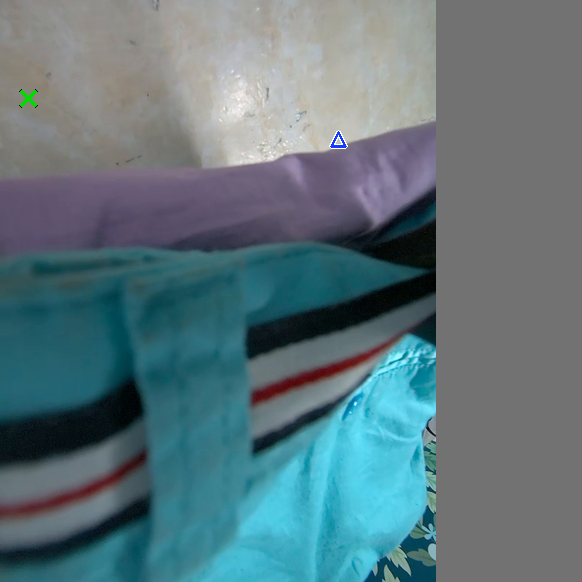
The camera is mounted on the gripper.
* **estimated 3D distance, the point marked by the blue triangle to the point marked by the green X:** 23 cm
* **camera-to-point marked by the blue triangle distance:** 24 cm
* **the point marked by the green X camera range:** 14 cm
